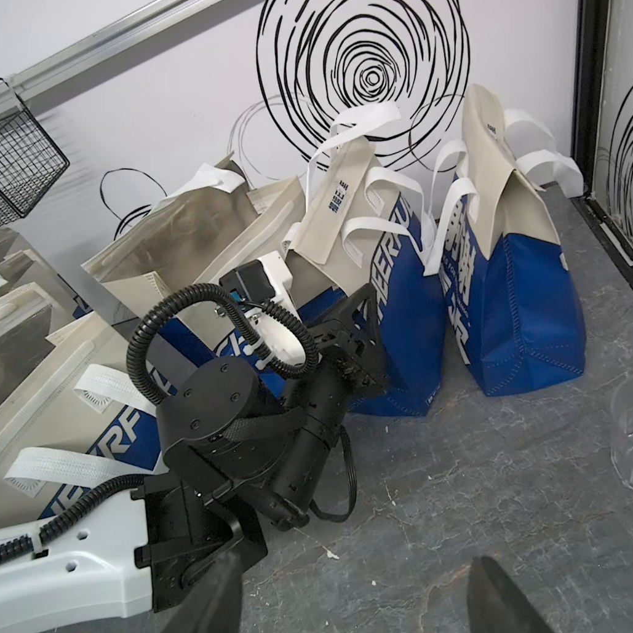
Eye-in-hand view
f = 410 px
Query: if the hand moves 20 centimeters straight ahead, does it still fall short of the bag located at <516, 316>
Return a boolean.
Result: true
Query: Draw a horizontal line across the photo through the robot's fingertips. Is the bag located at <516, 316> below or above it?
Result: above
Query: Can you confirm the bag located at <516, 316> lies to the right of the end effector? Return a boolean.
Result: true
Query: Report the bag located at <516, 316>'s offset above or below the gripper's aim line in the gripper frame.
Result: down 7.8 centimeters
